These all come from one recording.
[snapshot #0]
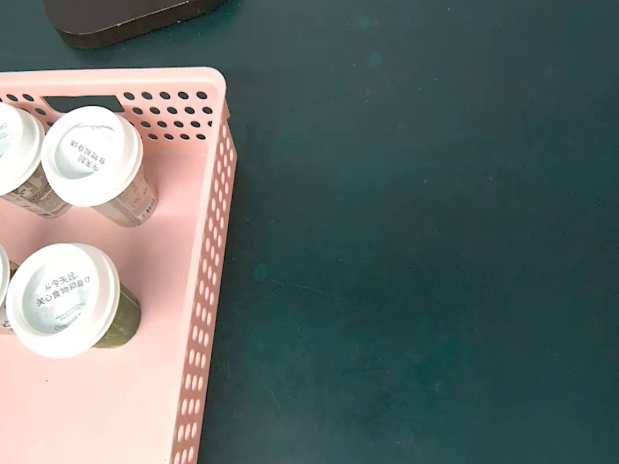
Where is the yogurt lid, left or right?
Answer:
left
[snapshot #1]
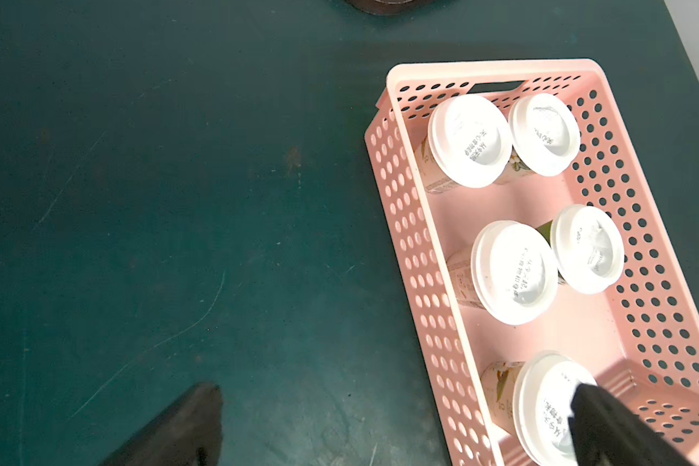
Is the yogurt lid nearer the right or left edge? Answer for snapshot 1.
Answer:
right
